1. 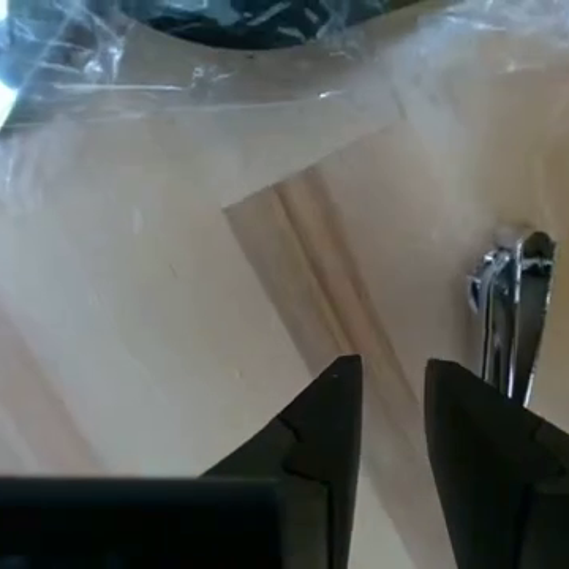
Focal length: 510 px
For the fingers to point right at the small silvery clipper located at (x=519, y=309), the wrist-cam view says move up.
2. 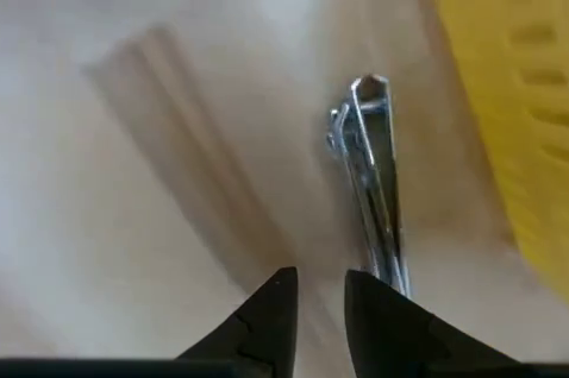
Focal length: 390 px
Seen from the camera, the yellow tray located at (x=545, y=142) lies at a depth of 2.9 inches.
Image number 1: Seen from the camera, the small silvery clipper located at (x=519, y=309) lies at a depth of 4.5 inches.
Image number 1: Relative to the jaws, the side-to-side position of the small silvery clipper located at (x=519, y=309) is 1.1 inches right.
